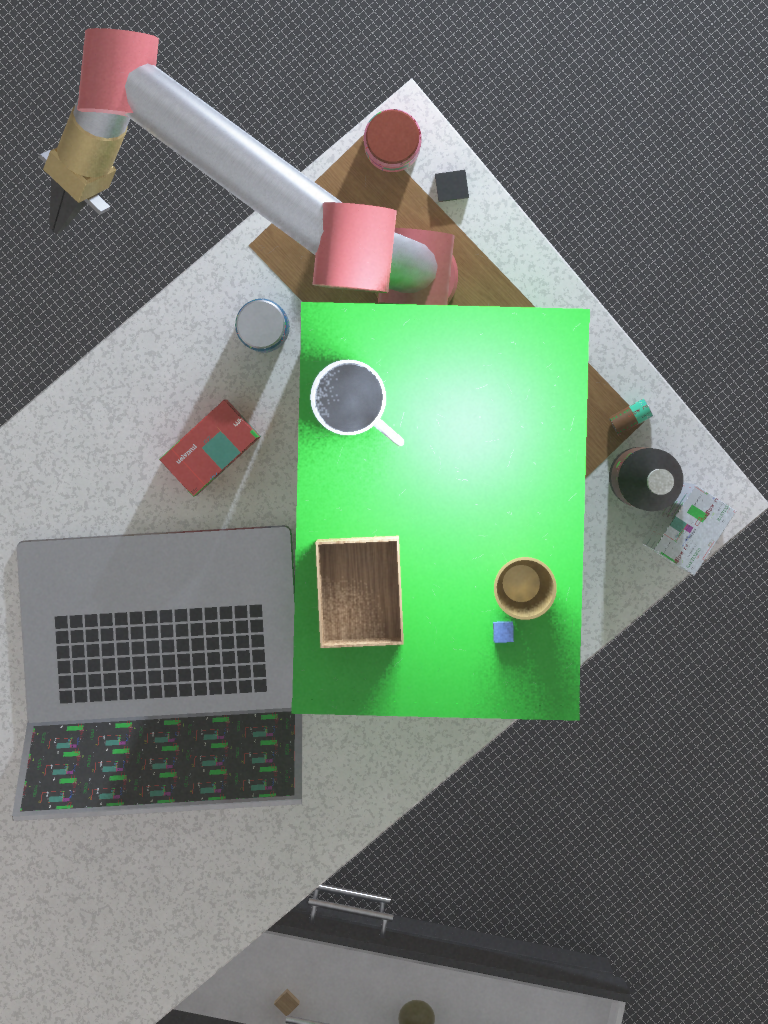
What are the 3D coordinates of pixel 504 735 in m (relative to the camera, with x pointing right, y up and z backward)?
(0.187, -0.347, -4.487)

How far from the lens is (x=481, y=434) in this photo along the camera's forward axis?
10.259ft

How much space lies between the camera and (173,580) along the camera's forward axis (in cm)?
366.3

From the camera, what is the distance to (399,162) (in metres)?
3.559

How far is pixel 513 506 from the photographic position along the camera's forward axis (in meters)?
3.129

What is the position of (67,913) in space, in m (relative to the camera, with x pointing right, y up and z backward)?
(-0.404, -0.512, -3.688)

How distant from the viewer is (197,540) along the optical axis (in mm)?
3661

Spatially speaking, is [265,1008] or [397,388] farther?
[265,1008]

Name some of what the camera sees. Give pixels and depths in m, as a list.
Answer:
- cup (525,588): 3.128 m
- mug (350,399): 3.122 m

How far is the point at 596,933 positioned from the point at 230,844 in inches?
39.16

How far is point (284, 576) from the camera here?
3.662 metres

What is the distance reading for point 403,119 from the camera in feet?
11.664

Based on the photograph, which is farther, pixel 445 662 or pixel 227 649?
pixel 227 649

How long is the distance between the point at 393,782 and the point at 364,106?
1.242 meters

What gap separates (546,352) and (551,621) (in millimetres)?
291

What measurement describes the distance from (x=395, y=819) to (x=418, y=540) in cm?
66.1

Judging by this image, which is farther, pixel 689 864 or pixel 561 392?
pixel 689 864

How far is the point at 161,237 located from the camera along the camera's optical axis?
4.464 metres
